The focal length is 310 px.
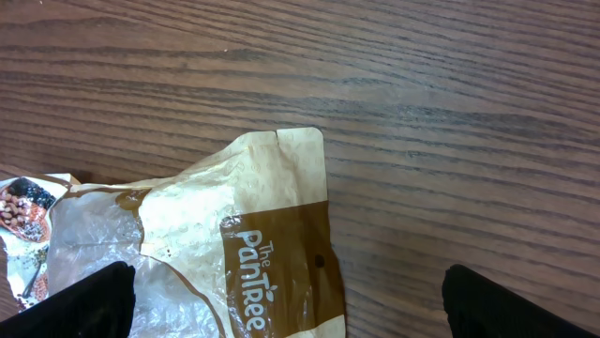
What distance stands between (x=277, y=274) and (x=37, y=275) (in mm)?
164

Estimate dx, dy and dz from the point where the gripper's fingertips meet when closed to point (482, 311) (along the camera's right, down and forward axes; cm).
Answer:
(4.7, 0.2, -1.8)

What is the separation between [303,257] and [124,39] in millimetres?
180

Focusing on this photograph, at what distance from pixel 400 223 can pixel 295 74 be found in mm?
106

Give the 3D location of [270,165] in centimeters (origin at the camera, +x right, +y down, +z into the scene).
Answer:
(-1.5, -0.1, 16.6)

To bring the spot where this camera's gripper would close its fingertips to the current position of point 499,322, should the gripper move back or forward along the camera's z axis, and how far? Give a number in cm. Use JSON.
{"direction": "back", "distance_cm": 2.4}

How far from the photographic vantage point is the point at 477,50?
16.1 centimetres

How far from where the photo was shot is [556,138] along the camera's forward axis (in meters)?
0.158

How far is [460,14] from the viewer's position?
16.1 cm

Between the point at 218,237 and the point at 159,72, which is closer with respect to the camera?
the point at 218,237

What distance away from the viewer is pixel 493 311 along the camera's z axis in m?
0.072

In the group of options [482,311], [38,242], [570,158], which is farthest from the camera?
[38,242]

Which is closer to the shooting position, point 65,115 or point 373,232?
point 373,232

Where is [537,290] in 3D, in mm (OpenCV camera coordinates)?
(132, 67, 165)

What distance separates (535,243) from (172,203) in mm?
197

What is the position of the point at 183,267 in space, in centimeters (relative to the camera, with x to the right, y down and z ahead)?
(-6.1, 5.3, 16.3)

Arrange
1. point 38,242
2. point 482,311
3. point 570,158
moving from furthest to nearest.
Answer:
point 38,242, point 570,158, point 482,311

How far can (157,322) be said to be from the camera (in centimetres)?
16.9

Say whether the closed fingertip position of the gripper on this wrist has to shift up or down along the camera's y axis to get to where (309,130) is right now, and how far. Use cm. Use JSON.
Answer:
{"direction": "up", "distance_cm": 5.7}

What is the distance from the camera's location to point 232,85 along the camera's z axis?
18.7 centimetres

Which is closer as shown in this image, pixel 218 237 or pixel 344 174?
pixel 218 237

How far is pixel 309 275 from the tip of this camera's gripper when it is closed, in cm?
7.6

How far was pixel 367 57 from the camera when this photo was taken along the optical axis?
0.562 feet

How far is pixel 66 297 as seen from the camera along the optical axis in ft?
0.229

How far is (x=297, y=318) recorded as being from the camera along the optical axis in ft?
0.534

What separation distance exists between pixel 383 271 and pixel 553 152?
0.363ft

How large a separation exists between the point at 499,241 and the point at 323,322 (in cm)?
10.7
